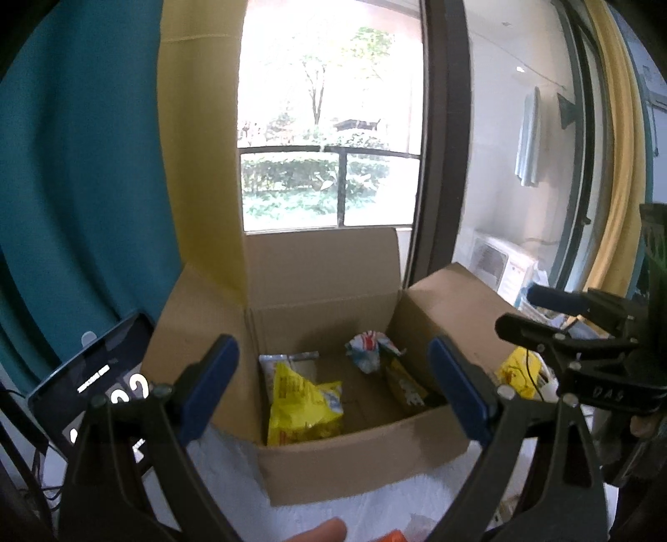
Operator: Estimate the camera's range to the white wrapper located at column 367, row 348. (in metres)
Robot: 0.384
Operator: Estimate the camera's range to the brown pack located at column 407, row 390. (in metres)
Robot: 0.338
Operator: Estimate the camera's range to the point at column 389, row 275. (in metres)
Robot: 0.441
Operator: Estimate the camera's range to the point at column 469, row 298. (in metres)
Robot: 0.356
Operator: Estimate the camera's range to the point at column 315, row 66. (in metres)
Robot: 1.359
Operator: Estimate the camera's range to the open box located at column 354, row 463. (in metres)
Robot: 0.182
